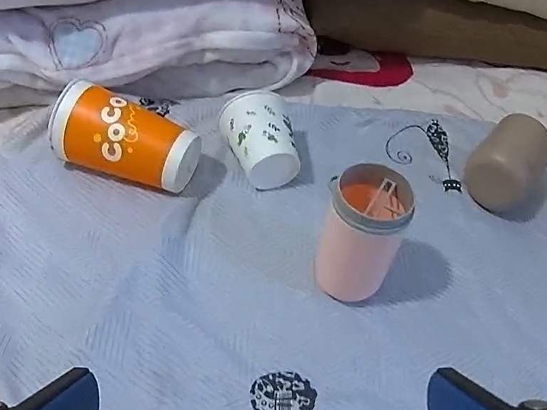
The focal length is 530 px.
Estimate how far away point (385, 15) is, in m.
0.661
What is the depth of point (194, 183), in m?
0.516
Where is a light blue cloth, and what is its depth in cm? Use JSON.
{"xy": [179, 309], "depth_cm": 43.2}
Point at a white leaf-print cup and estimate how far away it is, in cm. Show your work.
Location: (260, 138)
Edges: (243, 93), (278, 188)
Apparent size = √((278 − 243)² + (188 − 93)²) = 101 px
Actual size ≈ 10.0 cm
Depth = focal length × actual size ÷ apparent size = 530 × 10.0 ÷ 101 = 52.5 cm
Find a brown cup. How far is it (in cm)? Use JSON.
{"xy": [507, 161], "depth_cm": 48.3}
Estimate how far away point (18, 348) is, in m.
0.395
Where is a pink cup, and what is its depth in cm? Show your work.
Location: (363, 231)
Edges: (322, 224), (401, 242)
Apparent size = √((401 − 322)² + (242 − 224)²) = 81 px
Actual size ≈ 6.1 cm
Depth = focal length × actual size ÷ apparent size = 530 × 6.1 ÷ 81 = 39.9 cm
